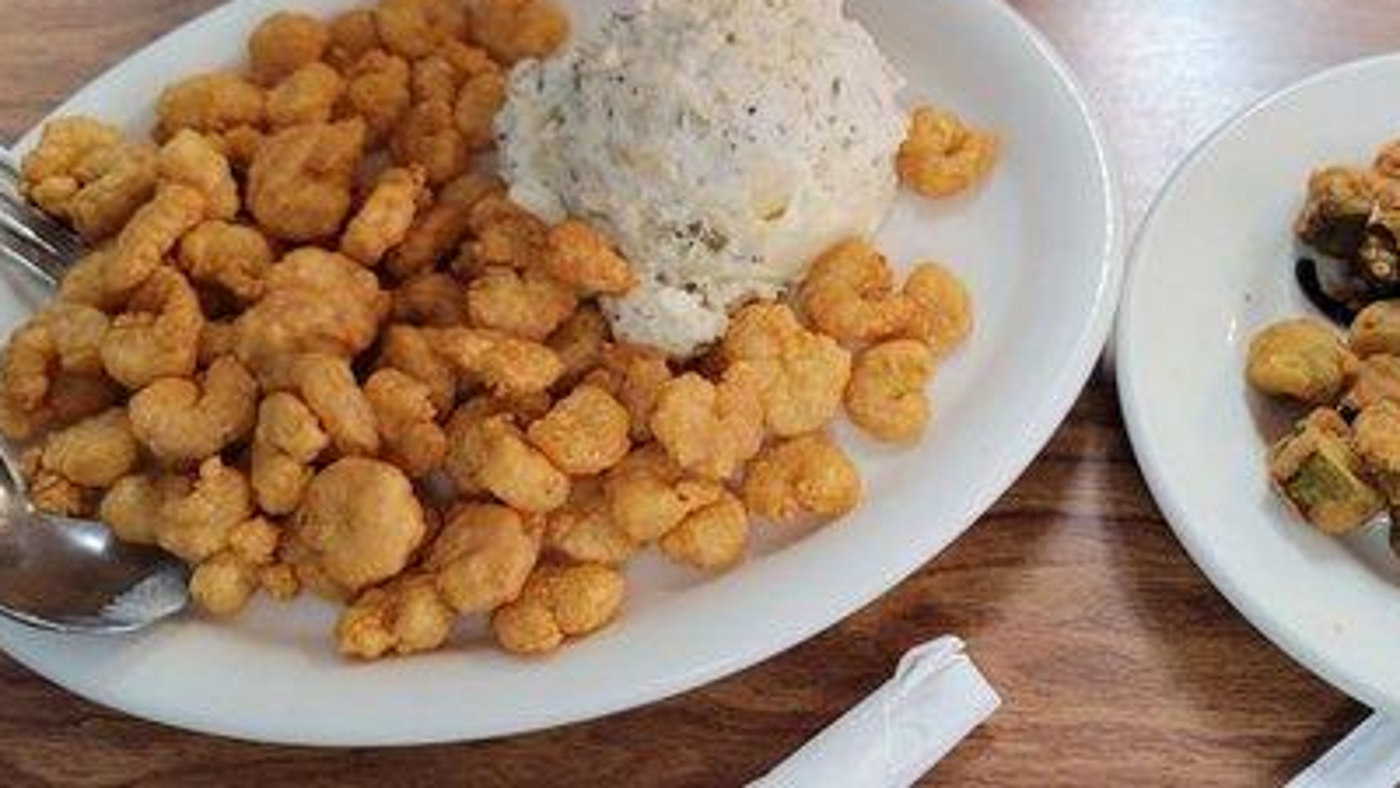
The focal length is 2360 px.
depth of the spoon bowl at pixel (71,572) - 567 mm
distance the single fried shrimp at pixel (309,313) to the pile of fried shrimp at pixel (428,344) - 31 mm
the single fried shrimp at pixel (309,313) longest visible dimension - 40 mm
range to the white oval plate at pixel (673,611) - 559 mm
